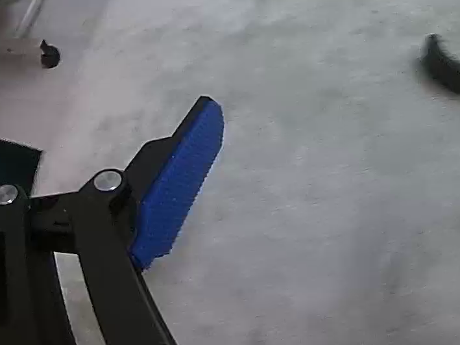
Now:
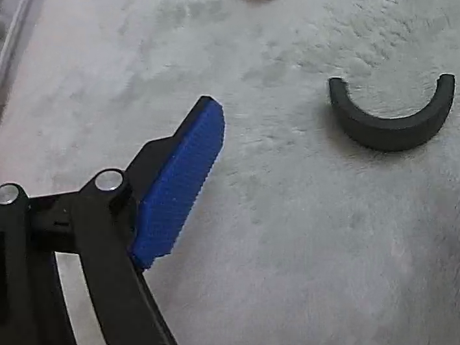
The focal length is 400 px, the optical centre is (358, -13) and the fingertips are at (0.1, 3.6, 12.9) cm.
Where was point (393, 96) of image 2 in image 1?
out of view
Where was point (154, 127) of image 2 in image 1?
[274, 59]
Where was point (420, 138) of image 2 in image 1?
out of view
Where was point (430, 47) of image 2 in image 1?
out of view
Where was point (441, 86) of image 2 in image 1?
out of view
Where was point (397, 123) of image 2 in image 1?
out of view
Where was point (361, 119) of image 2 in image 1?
[452, 63]
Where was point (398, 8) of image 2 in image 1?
out of view
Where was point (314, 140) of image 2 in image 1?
[408, 80]
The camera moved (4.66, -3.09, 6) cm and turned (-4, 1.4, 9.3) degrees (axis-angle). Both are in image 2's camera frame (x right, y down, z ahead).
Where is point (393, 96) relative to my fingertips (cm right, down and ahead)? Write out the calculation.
Same point in image 1: out of view, so can't triangulate
Estimated depth ≈ 16.4 cm
Right of the camera = (x - centre x) · depth / focal length = (393 - 358) · 16.4 / 400 = 1.4 cm
Down from the camera = (y - centre y) · depth / focal length = (96 - (-13)) · 16.4 / 400 = 4.5 cm
From the fingertips = (right, down, depth) - fingertips = (1.4, 4.5, 16.4) - (0.1, 3.6, 12.9) = (1.3, 0.9, 3.5) cm
Between the fingers? no
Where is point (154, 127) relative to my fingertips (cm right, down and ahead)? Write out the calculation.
Same point in image 1: (274, 59)
Lens distortion: too large to triangulate
Estimated depth ≈ 15.6 cm
Right of the camera ≈ -9.2 cm
Down from the camera ≈ 6.3 cm
From the fingertips = (right, down, depth) - fingertips = (-9.2, 6.3, 15.6) - (0.1, 3.6, 12.9) = (-9.3, 2.7, 2.7) cm
Between the fingers? no
